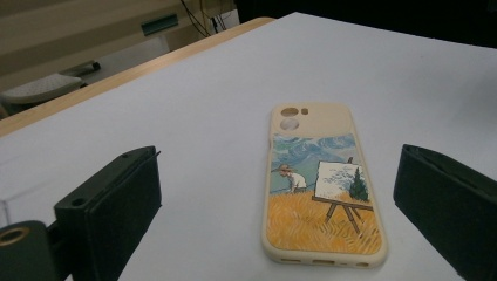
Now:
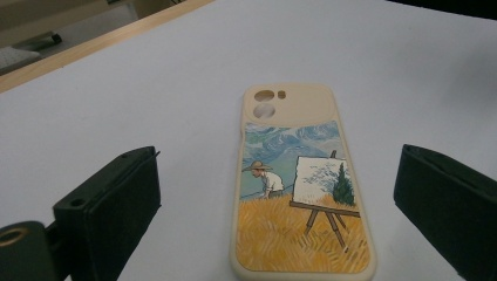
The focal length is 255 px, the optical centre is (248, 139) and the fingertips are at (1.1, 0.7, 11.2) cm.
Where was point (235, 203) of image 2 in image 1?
[265, 196]
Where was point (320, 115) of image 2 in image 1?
[338, 128]
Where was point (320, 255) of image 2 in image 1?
[338, 239]
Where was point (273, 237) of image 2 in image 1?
[298, 223]
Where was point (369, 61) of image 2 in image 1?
[384, 85]
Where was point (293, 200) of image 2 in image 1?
[315, 195]
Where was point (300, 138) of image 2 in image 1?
[321, 147]
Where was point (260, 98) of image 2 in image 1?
[286, 114]
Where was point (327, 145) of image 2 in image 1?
[345, 153]
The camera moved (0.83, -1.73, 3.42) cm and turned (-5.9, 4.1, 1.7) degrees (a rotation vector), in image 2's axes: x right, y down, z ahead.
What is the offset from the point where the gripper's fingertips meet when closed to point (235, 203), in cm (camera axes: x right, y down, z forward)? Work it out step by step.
Same point in image 1: (265, 196)
Lens distortion: small
Corrected for the turn = (265, 196) rotated by (5.9, -4.1, -1.7) degrees = (248, 169)
Shift in y = 169 - 203 = -34 px
Pixels from centre = 169 - 139 = 30 px
Depth = (focal length · move down - pixels from centre · move ahead) / shift = (255 · (-1.73) - 30 · 3.42) / (-34) = (-441.15 - 102.6) / (-34) = -543.75 / (-34) = 16.0 cm
Right of the camera = (x - centre x) · depth / focal length = (235 - 248) · 16.0 / 255 = -0.8 cm
Down from the camera = (y - centre y) · depth / focal length = (203 - 139) · 16.0 / 255 = 4.0 cm
Offset = (right, down, depth) - fingertips = (-0.8, 4.0, 16.0) - (1.1, 0.7, 11.2) = (-1.9, 3.3, 4.8) cm
Between the fingers? no
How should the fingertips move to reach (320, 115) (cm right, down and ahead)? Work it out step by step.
Same point in image 1: (338, 128)
Lens distortion: small
Corrected for the turn = (338, 128) rotated by (5.9, -4.1, -1.7) degrees = (318, 100)
Shift in y = 100 - 115 = -15 px
Pixels from centre = 100 - 139 = -39 px
Depth = (focal length · move down - pixels from centre · move ahead) / shift = (255 · (-1.73) - (-39) · 3.42) / (-15) = (-441.15 - (-133.38)) / (-15) = -307.77 / (-15) = 20.5 cm
Right of the camera = (x - centre x) · depth / focal length = (320 - 248) · 20.5 / 255 = 5.8 cm
Down from the camera = (y - centre y) · depth / focal length = (115 - 139) · 20.5 / 255 = -1.9 cm
Offset = (right, down, depth) - fingertips = (5.8, -1.9, 20.5) - (1.1, 0.7, 11.2) = (4.7, -2.6, 9.3) cm
Between the fingers? no
